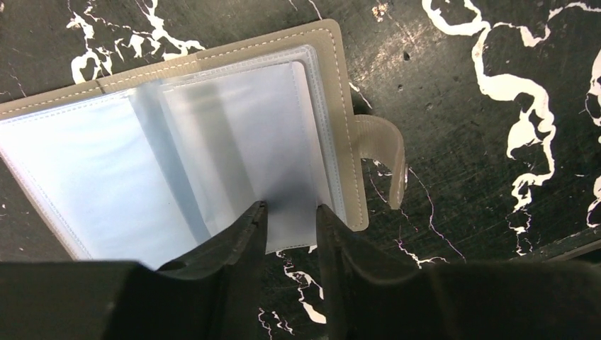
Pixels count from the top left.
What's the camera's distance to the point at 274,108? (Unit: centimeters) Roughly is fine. It's 13 centimeters away.
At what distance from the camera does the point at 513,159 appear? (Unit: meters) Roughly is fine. The point at 513,159 sits about 0.15 meters away.
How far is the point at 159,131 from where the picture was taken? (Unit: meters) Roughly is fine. About 0.14 meters from the camera.
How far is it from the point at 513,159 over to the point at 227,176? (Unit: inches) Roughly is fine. Straight line: 6 inches.
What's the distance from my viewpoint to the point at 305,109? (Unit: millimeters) Maybe 132 millimeters.
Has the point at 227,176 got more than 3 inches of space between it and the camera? yes
